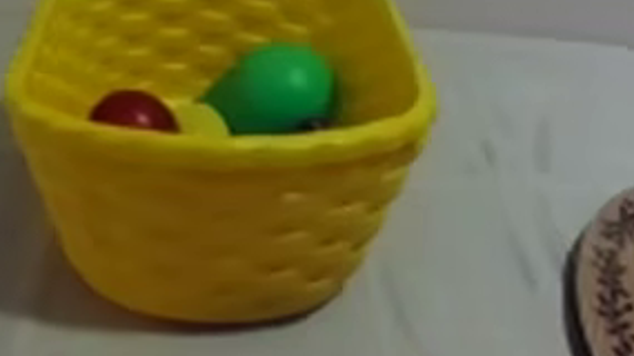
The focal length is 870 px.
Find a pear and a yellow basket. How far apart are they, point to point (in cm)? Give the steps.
Pear: pixel (274, 85), depth ≈ 45.8 cm
Yellow basket: pixel (223, 221), depth ≈ 33.2 cm
Offset in the image plane ≈ 7.6 cm
Depth offset = 45.8 - 33.2 = 12.6 cm
Total distance = sqrt(offset in the image plane^2 + depth offset^2) = sqrt(7.6^2 + 12.6^2) = 14.7 cm
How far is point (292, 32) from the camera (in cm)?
50.7
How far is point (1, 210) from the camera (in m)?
0.451
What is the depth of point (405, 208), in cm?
47.2
